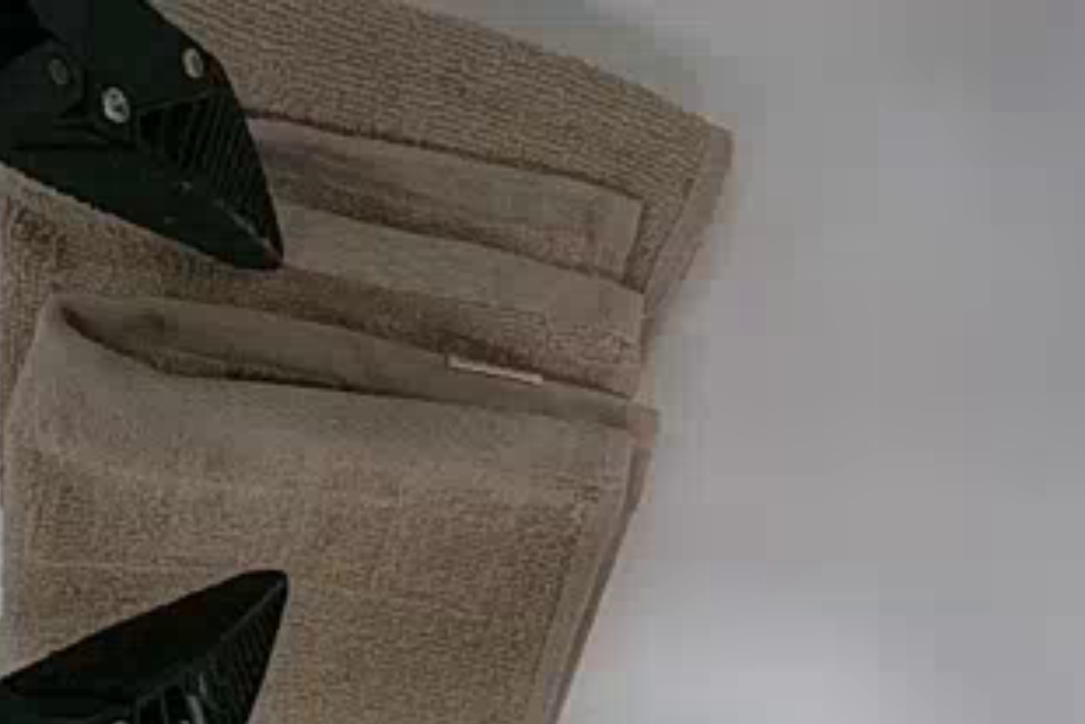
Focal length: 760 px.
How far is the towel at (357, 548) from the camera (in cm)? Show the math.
Physical size ≈ 17.0 cm
Endpoints: (10, 462), (594, 608)
Size in pixels = √((594 − 10)² + (608 − 462)²) = 602 px
Depth = focal length × physical size ÷ size in pixels = 760 × 17.0 ÷ 602 = 21.5 cm
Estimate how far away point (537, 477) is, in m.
0.220
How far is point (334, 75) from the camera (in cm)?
19.9
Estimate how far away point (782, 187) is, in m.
0.238
